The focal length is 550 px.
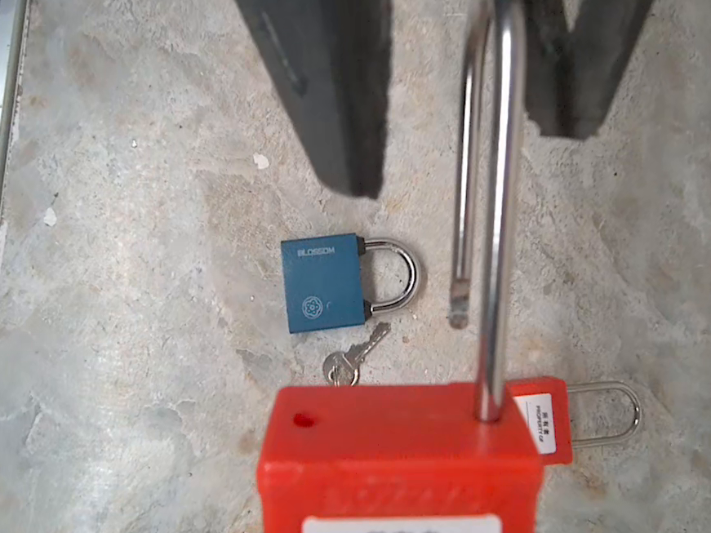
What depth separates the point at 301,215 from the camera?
0.970 ft

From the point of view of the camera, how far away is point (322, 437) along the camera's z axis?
75 mm

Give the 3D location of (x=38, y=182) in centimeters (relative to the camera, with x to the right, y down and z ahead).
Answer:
(-16.4, -4.1, 29.4)

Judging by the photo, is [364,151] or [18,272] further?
[18,272]

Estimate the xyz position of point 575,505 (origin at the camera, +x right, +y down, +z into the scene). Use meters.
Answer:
(0.118, 0.119, 0.289)

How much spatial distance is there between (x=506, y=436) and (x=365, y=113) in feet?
0.15

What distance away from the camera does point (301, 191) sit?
29.6 centimetres

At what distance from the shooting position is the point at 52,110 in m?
0.30

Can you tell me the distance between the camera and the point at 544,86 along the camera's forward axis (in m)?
0.10

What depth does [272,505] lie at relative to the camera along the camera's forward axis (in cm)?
7.2

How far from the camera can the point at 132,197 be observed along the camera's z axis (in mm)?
294

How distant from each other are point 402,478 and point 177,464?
24.6 centimetres

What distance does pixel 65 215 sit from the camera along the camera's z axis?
11.54 inches

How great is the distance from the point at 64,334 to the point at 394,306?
0.553ft

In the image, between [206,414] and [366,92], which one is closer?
[366,92]

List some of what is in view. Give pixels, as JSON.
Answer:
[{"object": "long steel shackle", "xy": [499, 195]}]

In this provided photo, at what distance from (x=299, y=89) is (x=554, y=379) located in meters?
0.24

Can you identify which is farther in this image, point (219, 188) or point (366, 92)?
point (219, 188)
